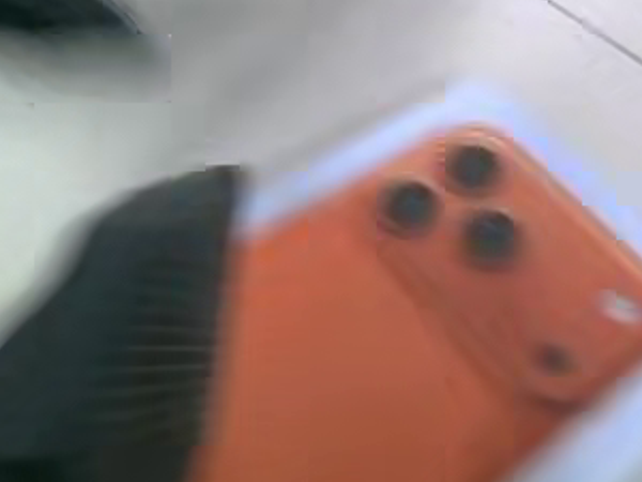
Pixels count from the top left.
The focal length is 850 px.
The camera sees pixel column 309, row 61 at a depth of 0.271 meters.
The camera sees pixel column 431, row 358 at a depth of 0.190 meters.
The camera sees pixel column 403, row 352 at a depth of 0.192 meters.
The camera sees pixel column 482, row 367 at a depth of 0.188 meters.
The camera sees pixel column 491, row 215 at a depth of 0.209 meters.
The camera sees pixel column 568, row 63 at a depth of 0.269 meters.
